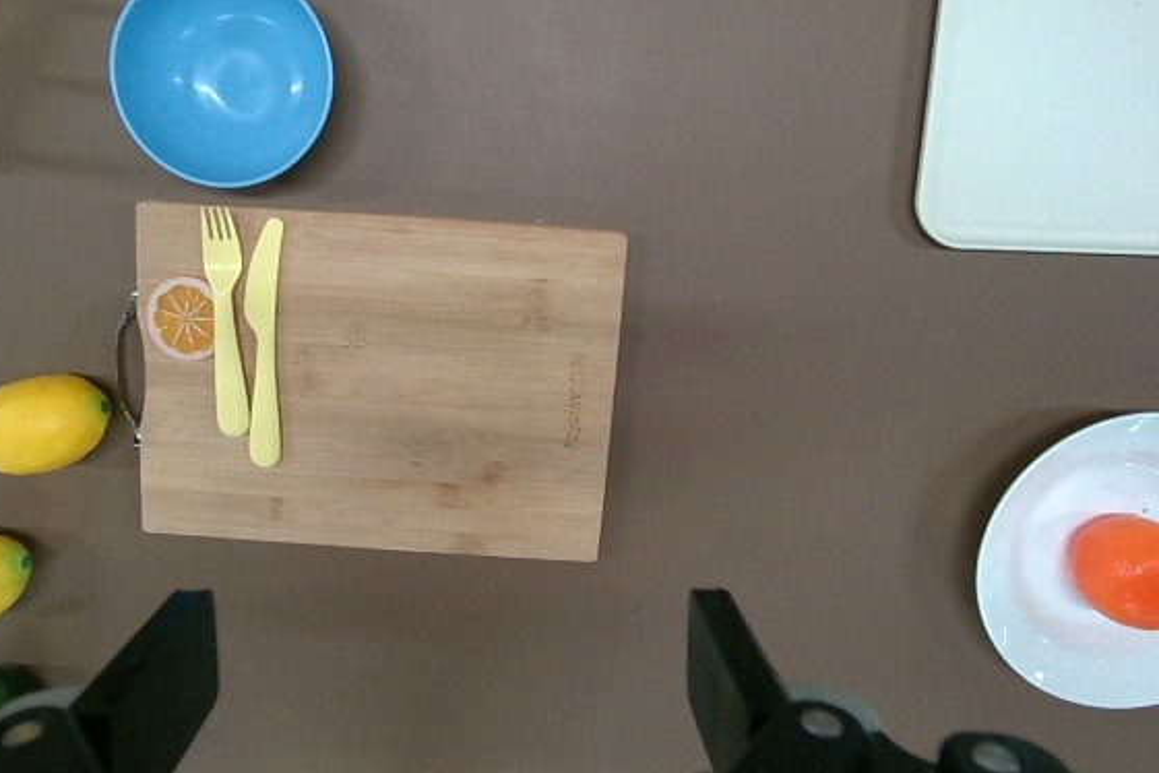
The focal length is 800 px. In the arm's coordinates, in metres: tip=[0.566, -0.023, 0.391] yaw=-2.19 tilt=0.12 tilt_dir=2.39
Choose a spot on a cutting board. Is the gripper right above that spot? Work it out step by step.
Cutting board: at (449, 346)
Spot straight below the gripper: (497, 279)
Offset right in the image ≈ -0.034 m
Offset up in the image ≈ -0.046 m
Image right, in the arm's axes = (cos(yaw), sin(yaw)) = (cos(-2.19), sin(-2.19)) = (-0.580, -0.814)
Image up, in the arm's axes = (-sin(yaw), cos(yaw)) = (0.814, -0.580)
Move = offset right × image right + offset up × image up = -0.034 × (-0.580, -0.814) + (-0.046) × (0.814, -0.580) = (-0.018, 0.054) m
Target = tip + move = (0.566, -0.023) + (-0.018, 0.054) = (0.548, 0.031) m
Length of the move = √((-0.018)² + 0.054²) = 0.057 m
Lined up (within 0.02 m)? 0.057 ≥ 0.02, so no
